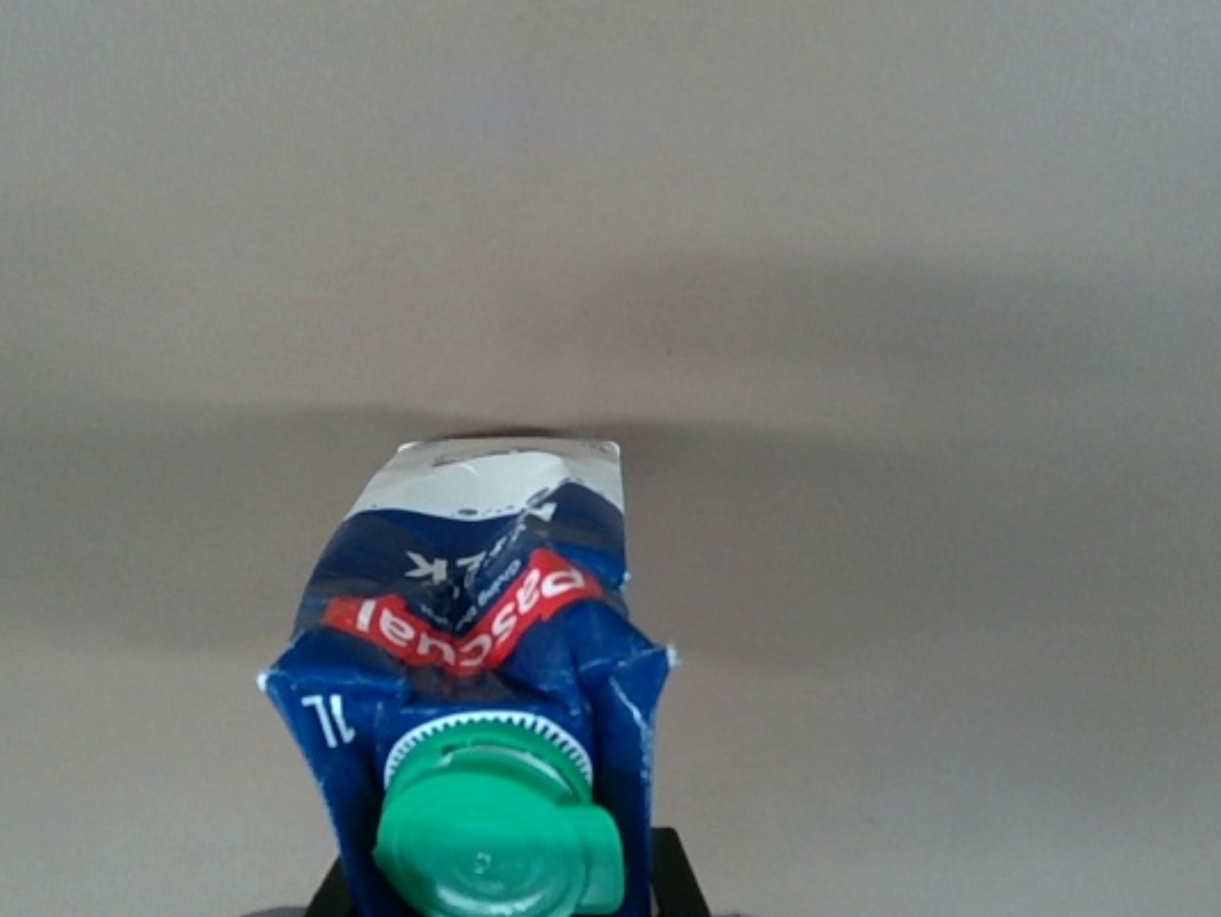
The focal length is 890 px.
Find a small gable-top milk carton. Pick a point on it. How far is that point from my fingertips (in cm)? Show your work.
Where the fingertips would meet: pixel (526, 874), depth ≈ 16.4 cm
Small gable-top milk carton: pixel (485, 758), depth ≈ 11.8 cm
Forward = object depth − fingertip depth = 11.8 − 16.4 = -4.6 cm
Right of the fingertips ≈ -0.2 cm
Down from the fingertips ≈ -3.2 cm
Straight-line distance = √(forward² + right² + down²) = √((-4.6)² + (-0.2)² + (-3.2)²) = 5.6 cm
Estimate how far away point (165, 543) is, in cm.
33.2
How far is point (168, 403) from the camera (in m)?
0.307
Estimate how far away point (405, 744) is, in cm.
12.2
